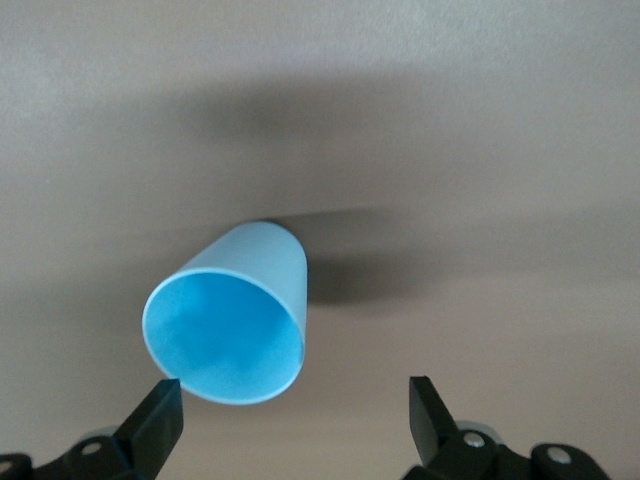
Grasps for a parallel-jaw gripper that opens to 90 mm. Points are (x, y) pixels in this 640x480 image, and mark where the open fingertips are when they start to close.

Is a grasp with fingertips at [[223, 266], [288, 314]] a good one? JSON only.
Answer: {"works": false, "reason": "too_narrow"}

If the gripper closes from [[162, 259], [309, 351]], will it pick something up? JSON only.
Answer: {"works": true}

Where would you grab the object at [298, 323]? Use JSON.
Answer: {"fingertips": [[155, 271], [311, 350]]}

